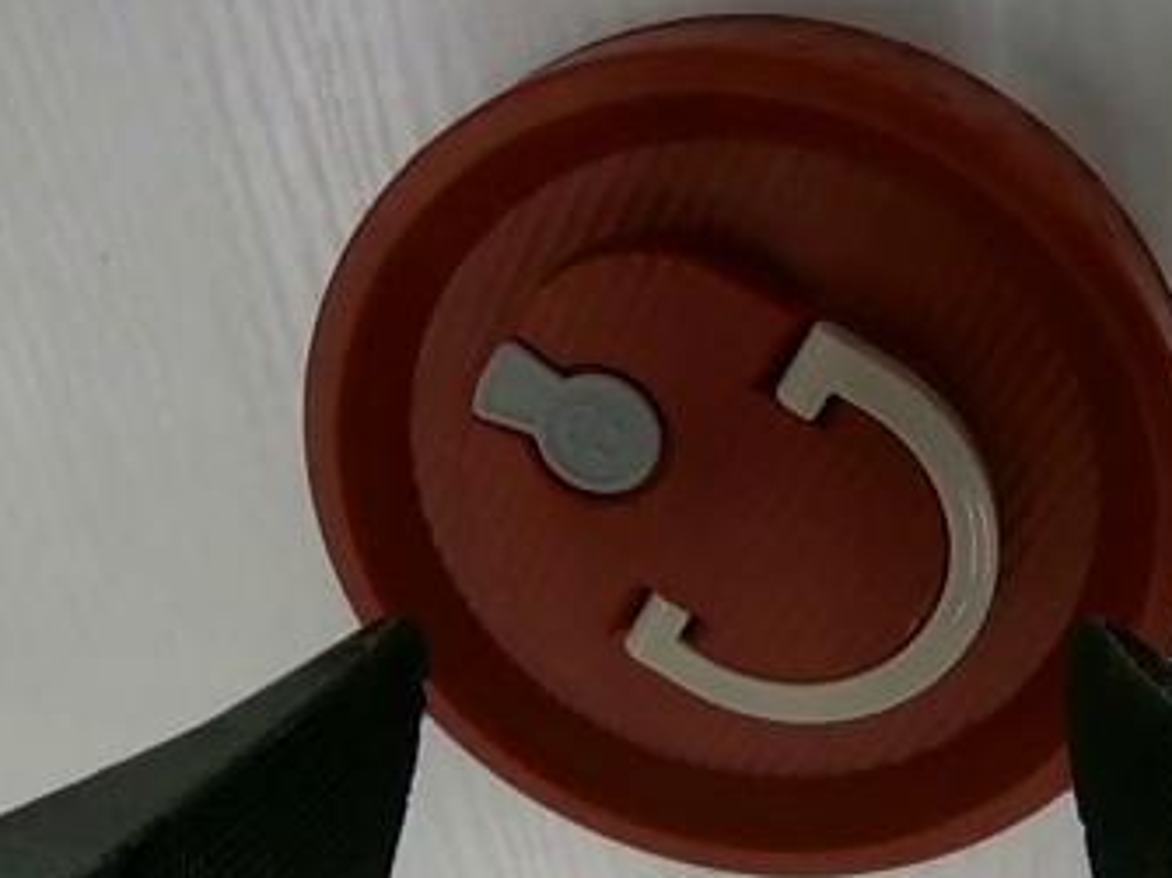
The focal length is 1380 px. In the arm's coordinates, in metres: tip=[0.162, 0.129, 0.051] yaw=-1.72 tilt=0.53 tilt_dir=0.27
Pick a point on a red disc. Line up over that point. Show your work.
Red disc: pixel (704, 190)
Spot straight below the gripper: (787, 525)
Gap right in the image ≈ -0.010 m
Gap up in the image ≈ 0.042 m
Image right, in the arm's axes = (cos(yaw), sin(yaw)) = (cos(-1.72), sin(-1.72)) = (-0.149, -0.989)
Image up, in the arm's axes = (-sin(yaw), cos(yaw)) = (0.989, -0.149)
Move = gap right * image right + gap up * image up = -0.010 * (-0.149, -0.989) + 0.042 * (0.989, -0.149) = (0.043, 0.004) m
Goal = tip + move = (0.162, 0.129) + (0.043, 0.004) = (0.205, 0.133) m
Distance to move = sqrt(0.043^2 + 0.004^2) = 0.043 m
Lined up to begin with (within 0.02 m)? 0.043 >= 0.02, so no
